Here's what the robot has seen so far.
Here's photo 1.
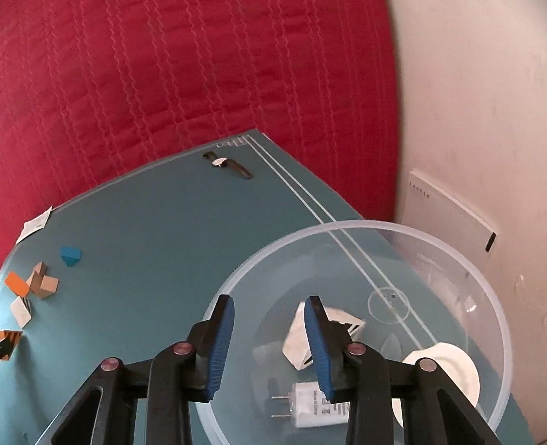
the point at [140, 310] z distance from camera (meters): 0.21
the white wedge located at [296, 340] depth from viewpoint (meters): 0.15
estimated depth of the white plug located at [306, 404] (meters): 0.11
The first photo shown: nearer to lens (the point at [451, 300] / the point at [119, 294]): point at [451, 300]
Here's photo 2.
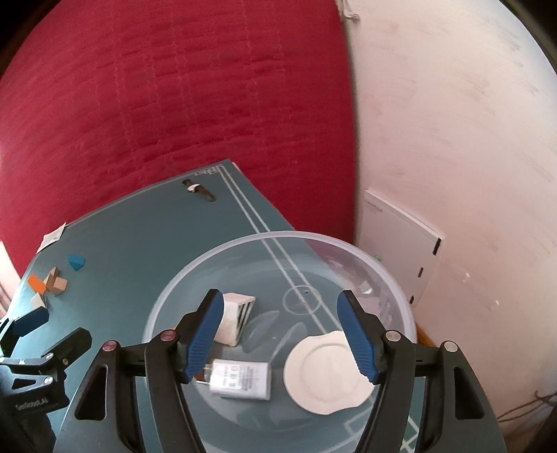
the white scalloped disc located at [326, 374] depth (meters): 0.12
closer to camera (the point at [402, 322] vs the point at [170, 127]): point at [402, 322]
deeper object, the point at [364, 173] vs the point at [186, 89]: point at [364, 173]
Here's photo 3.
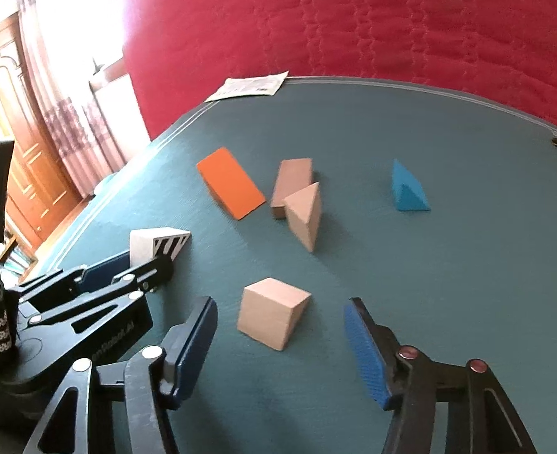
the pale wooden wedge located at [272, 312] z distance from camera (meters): 0.13
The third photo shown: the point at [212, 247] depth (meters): 0.19
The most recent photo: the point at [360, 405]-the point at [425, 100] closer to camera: point at [360, 405]
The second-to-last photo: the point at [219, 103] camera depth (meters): 0.54
